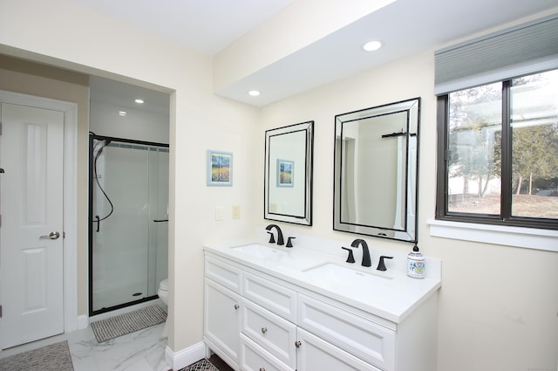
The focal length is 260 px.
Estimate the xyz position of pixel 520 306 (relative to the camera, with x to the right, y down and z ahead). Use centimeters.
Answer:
(116, 58, 124)

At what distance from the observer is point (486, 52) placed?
4.33 ft

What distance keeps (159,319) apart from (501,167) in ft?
10.5

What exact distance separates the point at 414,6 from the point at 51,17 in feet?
6.62

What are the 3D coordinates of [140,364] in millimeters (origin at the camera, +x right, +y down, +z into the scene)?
(-1106, 1430, 2066)

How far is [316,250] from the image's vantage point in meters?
2.12

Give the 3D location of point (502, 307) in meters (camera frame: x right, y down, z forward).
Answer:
(1.12, 0.61, 1.29)

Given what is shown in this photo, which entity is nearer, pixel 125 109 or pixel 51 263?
pixel 51 263

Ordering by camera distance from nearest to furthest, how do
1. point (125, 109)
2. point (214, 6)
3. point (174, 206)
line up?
point (214, 6) < point (174, 206) < point (125, 109)

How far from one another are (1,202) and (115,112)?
159 centimetres

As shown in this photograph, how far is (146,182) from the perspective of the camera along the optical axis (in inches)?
132

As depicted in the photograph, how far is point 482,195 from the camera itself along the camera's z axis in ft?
4.60

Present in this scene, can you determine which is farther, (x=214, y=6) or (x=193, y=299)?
(x=193, y=299)

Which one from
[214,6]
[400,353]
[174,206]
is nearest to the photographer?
[400,353]

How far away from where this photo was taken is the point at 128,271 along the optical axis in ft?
10.5

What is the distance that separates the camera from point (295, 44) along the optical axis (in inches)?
62.1

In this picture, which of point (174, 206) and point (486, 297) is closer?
point (486, 297)

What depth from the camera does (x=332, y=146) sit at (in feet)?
6.72

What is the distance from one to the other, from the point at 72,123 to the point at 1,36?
1.21 meters

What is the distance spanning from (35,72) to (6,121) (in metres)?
0.51

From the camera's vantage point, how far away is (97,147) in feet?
9.78

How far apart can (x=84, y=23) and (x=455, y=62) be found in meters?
2.26

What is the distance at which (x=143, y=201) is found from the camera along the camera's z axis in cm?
335
